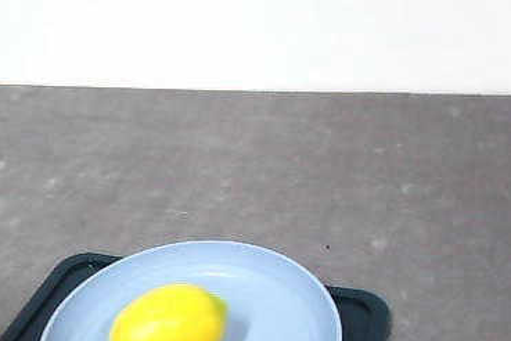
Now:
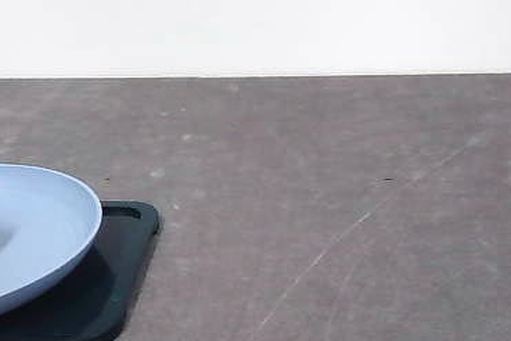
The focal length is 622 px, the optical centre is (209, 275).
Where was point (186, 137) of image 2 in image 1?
[406, 189]
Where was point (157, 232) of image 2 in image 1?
[387, 333]
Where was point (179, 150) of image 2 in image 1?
[400, 209]
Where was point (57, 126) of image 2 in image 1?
[270, 165]
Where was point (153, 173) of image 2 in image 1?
[375, 242]
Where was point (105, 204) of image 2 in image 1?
[334, 293]
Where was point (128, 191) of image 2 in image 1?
[350, 268]
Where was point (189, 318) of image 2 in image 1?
out of view
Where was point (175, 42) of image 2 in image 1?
[391, 57]
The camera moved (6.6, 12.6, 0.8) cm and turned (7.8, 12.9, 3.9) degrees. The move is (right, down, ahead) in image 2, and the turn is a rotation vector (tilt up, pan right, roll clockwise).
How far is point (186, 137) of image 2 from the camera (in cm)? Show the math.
Same point in image 1: (406, 189)
Lens distortion: small
Corrected for the turn = (406, 189) rotated by (-7.8, -12.9, -3.9) degrees = (255, 268)
Shift in y = 268 - 137 = 131 px
Pixels from centre = 268 - 275 = -7 px
Depth = (focal length * move down - pixels from centre * move ahead) / shift = (622 * 12.6 - (-7) * 0.8) / 131 = (7837.2 - (-5.6)) / 131 = 7842.8 / 131 = 59.9 cm
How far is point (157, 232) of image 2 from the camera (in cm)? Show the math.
Same point in image 1: (387, 333)
Lens distortion: small
Corrected for the turn = (387, 333) rotated by (-7.8, -12.9, -3.9) degrees = (251, 409)
Shift in y = 409 - 232 = 177 px
Pixels from centre = 409 - 275 = 134 px
Depth = (focal length * move down - pixels from centre * move ahead) / shift = (622 * 12.6 - 134 * 0.8) / 177 = (7837.2 - 107.2) / 177 = 7730 / 177 = 43.7 cm
